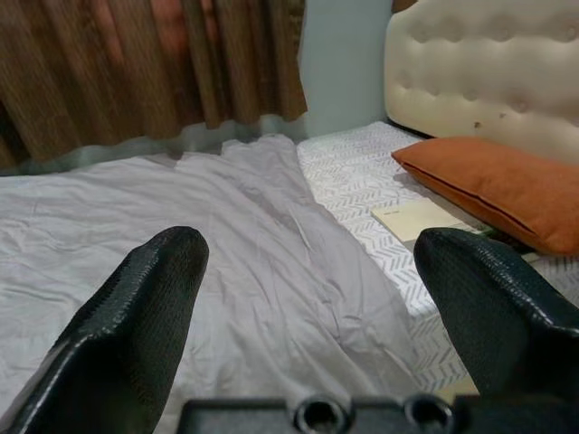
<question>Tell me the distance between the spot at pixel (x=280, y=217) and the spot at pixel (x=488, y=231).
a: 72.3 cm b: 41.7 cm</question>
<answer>b</answer>
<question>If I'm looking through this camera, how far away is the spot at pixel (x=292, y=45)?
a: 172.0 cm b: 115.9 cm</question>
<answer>b</answer>
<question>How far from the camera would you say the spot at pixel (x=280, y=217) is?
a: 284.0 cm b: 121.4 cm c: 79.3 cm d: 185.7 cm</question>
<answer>c</answer>
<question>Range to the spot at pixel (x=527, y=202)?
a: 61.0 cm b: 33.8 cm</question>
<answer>a</answer>
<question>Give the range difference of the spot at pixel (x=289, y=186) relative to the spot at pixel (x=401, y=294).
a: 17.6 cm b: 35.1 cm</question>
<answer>b</answer>
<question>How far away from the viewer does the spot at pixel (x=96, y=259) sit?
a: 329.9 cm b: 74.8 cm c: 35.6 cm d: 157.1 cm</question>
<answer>b</answer>
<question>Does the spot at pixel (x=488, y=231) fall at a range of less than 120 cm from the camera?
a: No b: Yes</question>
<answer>b</answer>
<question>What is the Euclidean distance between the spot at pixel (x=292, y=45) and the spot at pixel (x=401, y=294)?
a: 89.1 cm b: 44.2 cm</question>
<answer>a</answer>
